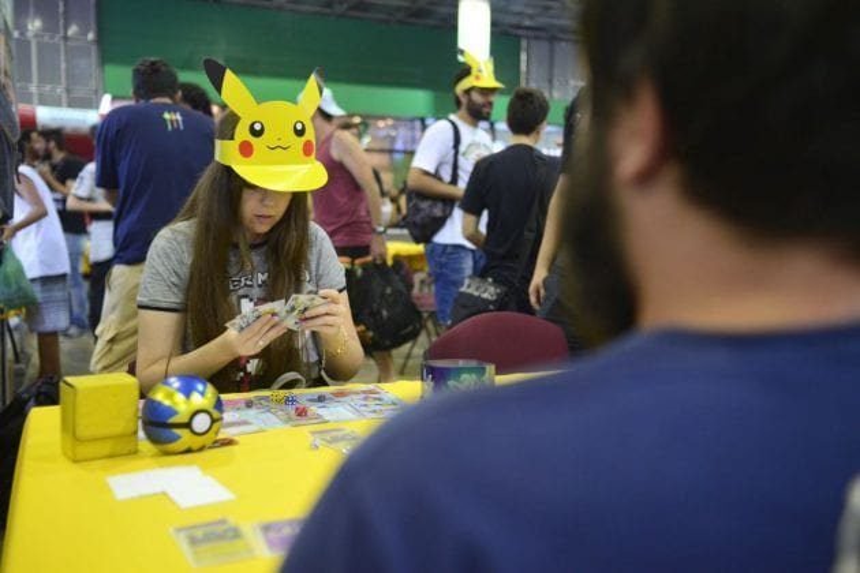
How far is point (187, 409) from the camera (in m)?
1.412
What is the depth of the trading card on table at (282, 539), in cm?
108.6
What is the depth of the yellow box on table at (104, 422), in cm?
139.6
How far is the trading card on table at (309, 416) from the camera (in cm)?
167.2
